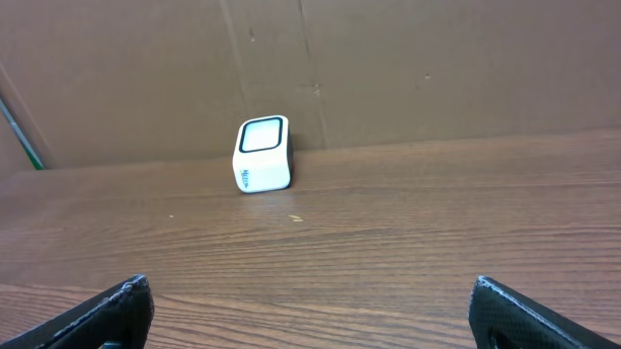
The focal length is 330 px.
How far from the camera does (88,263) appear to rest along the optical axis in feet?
1.473

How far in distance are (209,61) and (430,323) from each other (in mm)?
588

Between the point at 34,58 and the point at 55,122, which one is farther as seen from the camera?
the point at 55,122

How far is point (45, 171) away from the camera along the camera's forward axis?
868 mm

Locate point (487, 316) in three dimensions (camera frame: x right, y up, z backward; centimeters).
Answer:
(4.7, -3.7, -8.6)

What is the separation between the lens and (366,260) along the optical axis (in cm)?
35.9

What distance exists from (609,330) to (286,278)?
274 mm

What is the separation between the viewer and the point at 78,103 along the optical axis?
0.783m

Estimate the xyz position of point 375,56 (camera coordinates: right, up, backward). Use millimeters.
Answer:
(110, 202, -558)

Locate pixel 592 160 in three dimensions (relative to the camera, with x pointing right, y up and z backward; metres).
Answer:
(0.388, 0.020, -0.449)

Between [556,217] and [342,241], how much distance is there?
23.9 cm

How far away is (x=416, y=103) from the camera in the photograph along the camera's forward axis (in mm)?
578

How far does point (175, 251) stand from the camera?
43.8 centimetres

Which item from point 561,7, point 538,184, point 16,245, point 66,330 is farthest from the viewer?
point 16,245

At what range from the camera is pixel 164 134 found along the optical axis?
2.487 ft

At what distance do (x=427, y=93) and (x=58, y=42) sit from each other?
0.787m

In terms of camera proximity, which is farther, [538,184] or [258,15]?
[258,15]

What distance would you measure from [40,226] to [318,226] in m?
0.517

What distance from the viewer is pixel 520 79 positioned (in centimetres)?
51.9

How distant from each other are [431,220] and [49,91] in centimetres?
91.4

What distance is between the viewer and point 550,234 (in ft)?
1.124

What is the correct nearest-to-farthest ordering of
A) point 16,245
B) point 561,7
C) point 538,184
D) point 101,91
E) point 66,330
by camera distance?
point 66,330
point 538,184
point 561,7
point 16,245
point 101,91
